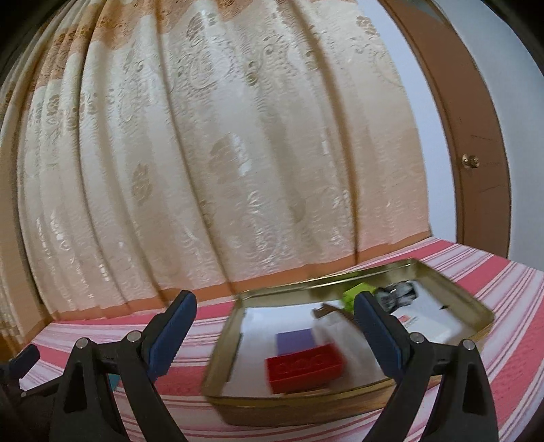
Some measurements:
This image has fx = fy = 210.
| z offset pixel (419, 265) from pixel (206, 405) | 10.9 cm |
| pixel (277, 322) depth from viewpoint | 28.5 cm |
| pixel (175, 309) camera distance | 8.5 cm |
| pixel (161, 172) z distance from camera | 31.9 cm |
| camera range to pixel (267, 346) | 24.0 cm |
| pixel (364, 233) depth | 41.4 cm |
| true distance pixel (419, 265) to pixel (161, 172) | 45.7 cm |
